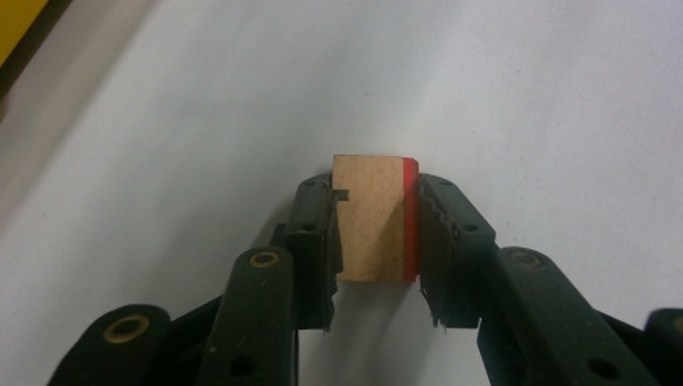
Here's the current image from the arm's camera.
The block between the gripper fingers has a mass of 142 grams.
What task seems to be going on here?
A gripper seems to be picking up or placing a small block on a white surface.

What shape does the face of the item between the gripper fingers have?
Rectangular

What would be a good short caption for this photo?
Robot gripper holding a wooden block

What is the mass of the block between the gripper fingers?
The block has a mass of 142 grams.

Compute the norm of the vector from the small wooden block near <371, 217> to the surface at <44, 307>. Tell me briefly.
Around 4.2 inches.

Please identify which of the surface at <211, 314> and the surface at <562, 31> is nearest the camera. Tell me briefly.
The surface at <211, 314> is closest.

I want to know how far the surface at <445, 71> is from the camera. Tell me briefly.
About 4.9 inches from the camera.

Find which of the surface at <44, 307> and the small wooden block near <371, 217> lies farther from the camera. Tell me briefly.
The surface at <44, 307> is further.

